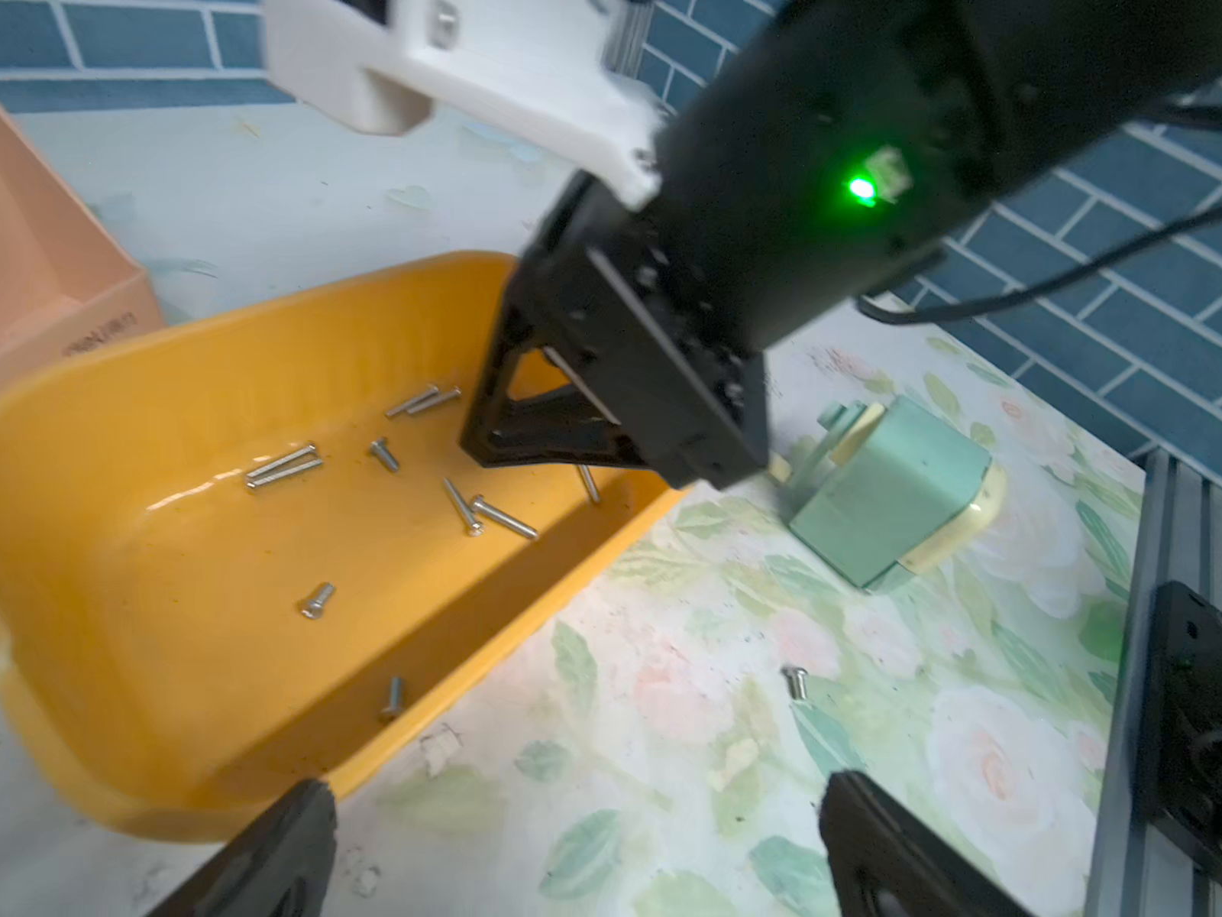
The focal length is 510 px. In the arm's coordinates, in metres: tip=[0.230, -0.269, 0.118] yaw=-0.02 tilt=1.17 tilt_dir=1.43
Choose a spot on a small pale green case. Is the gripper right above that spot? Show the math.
Small pale green case: pixel (897, 494)
Spot straight below the gripper: (495, 850)
Error right in the picture: about 0.172 m
Error up in the picture: about 0.133 m
Picture right, in the arm's axes = (cos(yaw), sin(yaw)) = (cos(-0.02), sin(-0.02)) = (1.000, -0.020)
Picture up, in the arm's axes = (-sin(yaw), cos(yaw)) = (0.020, 1.000)
Move = error right * picture right + error up * picture up = 0.172 * (1.000, -0.020) + 0.133 * (0.020, 1.000) = (0.175, 0.130) m
Target = tip + move = (0.230, -0.269) + (0.175, 0.130) = (0.405, -0.139) m
Distance to move = sqrt(0.175^2 + 0.130^2) = 0.218 m
Lined up (within 0.02 m)? 0.218 >= 0.02, so no
